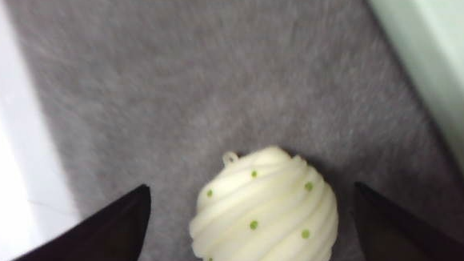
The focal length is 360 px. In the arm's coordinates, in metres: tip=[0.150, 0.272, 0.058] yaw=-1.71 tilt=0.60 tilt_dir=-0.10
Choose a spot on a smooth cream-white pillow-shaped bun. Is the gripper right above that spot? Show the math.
Smooth cream-white pillow-shaped bun: at (263, 228)
Where the gripper would land: (254, 195)
Error right in the image ≈ 0.004 m
Error up in the image ≈ -0.011 m
Image right, in the arm's axes = (cos(yaw), sin(yaw)) = (cos(-1.71), sin(-1.71)) = (-0.139, -0.990)
Image up, in the arm's axes = (-sin(yaw), cos(yaw)) = (0.990, -0.139)
Move = error right × image right + error up × image up = 0.004 × (-0.139, -0.990) + (-0.011) × (0.990, -0.139) = (-0.011, -0.002) m
Target = tip + move = (0.150, 0.272) + (-0.011, -0.002) = (0.139, 0.270) m
Length of the move = √((-0.011)² + (-0.002)²) = 0.011 m
Lined up (within 0.02 m)? 0.011 < 0.02, so yes
